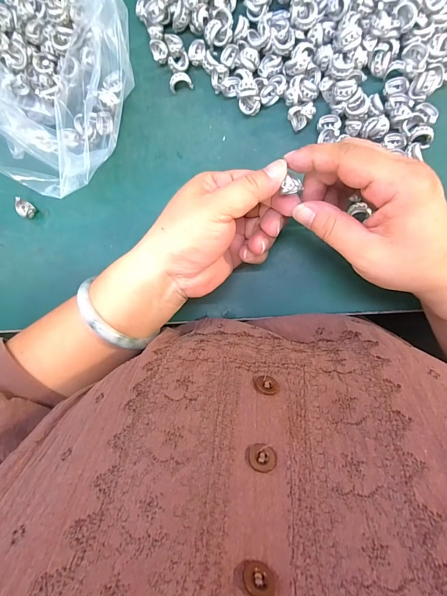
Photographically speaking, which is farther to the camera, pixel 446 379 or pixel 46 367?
pixel 46 367

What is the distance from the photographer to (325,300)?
0.28 metres

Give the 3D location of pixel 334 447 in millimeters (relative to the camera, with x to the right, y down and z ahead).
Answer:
(53, 71, 154)

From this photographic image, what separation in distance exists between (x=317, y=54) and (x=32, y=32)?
236 mm

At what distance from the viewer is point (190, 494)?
0.14 m

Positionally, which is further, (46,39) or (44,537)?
(46,39)

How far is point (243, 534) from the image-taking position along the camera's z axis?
0.13 m

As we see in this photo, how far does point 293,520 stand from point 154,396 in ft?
0.28

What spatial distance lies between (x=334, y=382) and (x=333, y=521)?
0.211 feet

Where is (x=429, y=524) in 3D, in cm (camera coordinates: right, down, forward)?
(8.1, 8.9, 12.9)

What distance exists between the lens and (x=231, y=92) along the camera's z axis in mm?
269

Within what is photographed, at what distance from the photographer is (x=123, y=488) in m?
0.14

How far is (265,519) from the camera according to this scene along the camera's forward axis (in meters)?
0.14

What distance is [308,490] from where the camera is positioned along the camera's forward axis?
0.473 ft

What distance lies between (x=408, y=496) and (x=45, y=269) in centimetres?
32.3

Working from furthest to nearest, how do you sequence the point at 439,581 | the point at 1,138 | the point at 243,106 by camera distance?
1. the point at 243,106
2. the point at 1,138
3. the point at 439,581

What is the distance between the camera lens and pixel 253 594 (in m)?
0.12

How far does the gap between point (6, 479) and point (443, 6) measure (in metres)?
0.41

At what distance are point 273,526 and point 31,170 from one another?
0.27 m

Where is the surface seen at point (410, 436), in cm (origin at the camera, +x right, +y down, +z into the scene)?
(8.7, 6.4, 15.1)

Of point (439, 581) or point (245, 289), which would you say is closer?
point (439, 581)

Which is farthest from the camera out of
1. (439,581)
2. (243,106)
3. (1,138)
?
(243,106)

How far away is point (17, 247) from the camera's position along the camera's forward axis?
31.1 centimetres
